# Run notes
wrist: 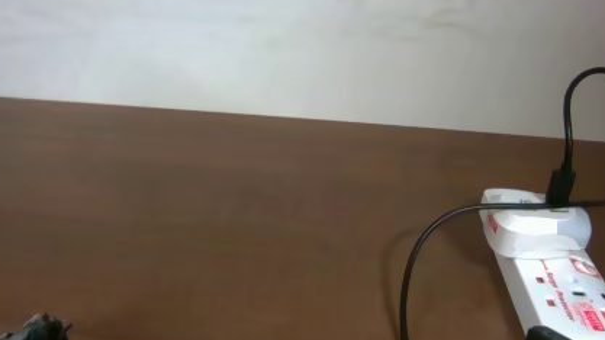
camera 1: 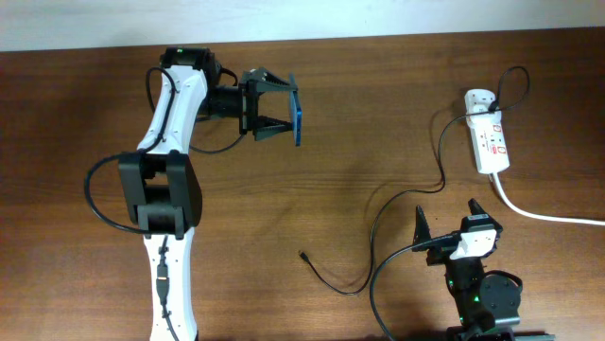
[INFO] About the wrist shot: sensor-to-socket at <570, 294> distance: 317 mm
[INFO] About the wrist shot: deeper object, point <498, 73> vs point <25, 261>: point <498, 73>
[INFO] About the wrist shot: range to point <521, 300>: 325 mm
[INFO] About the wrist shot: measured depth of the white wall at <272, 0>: 559 mm
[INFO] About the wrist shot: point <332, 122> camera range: 622 mm
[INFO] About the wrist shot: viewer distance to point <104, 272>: 352 mm
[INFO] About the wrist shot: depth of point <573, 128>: 606 mm
